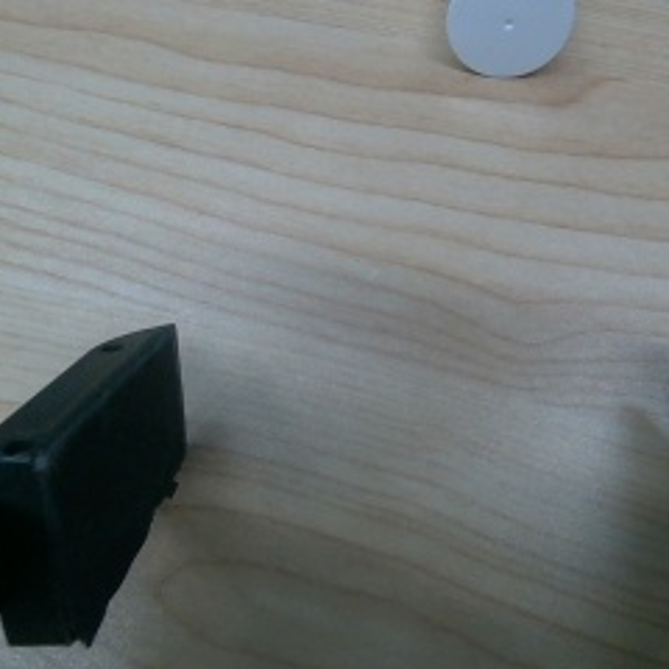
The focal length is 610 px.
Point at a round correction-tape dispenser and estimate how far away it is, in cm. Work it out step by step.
Position in the image: (508, 34)
Edge pixels: (450, 39), (567, 39)
Apparent size = 567 - 450 = 117 px
Actual size ≈ 2.6 cm
Depth = focal length · actual size / apparent size = 610 · 2.6 / 117 = 13.6 cm
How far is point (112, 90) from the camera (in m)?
0.14
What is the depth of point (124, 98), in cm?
14.0
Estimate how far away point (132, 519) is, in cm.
7.6
